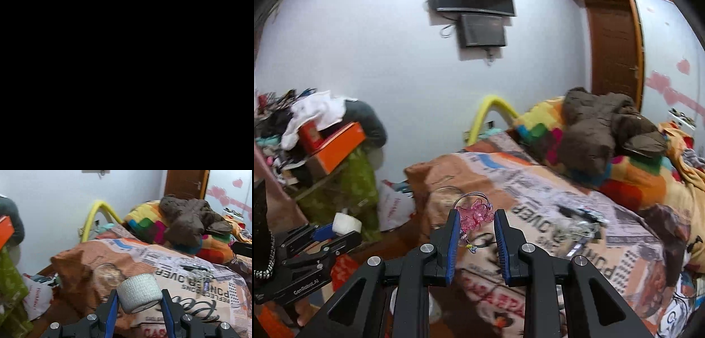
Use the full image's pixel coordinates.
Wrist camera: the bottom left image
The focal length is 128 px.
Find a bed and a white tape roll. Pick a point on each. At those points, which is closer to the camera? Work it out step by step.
Bed: at (213, 285), depth ≈ 46.4 cm
White tape roll: at (140, 294), depth ≈ 9.8 cm
Compare the depths: 9.8 < 46.4
Answer: white tape roll
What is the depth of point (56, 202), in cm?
84.5
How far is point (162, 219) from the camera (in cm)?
86.2
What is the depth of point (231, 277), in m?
0.507
